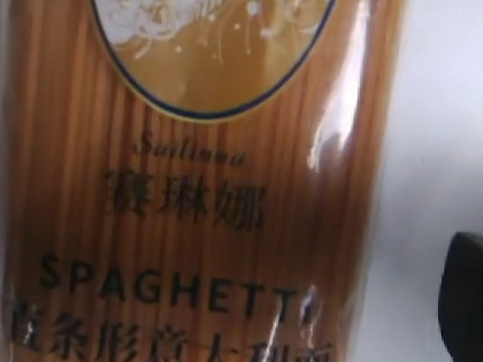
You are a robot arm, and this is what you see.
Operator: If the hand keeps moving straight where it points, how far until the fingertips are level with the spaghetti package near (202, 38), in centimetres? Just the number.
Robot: 1.7
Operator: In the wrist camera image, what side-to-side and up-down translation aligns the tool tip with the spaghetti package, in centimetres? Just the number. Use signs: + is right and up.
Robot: (-0.1, 5.3)
